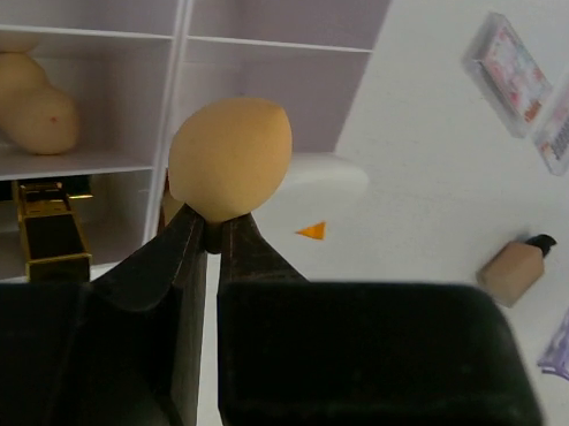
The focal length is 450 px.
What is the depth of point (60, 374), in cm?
3.5
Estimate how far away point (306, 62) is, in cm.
24.3
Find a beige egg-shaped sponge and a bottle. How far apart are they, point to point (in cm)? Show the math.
Beige egg-shaped sponge: at (232, 150), depth ~ 11.6 cm
Bottle: at (515, 268), depth ~ 44.9 cm
Gap in the image plane ~ 30.5 cm
Depth gap = 44.9 - 11.6 = 33.3 cm
Total distance = sqrt(gap in the image plane**2 + depth gap**2) = sqrt(30.5**2 + 33.3**2) = 45.2 cm
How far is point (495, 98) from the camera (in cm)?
43.9
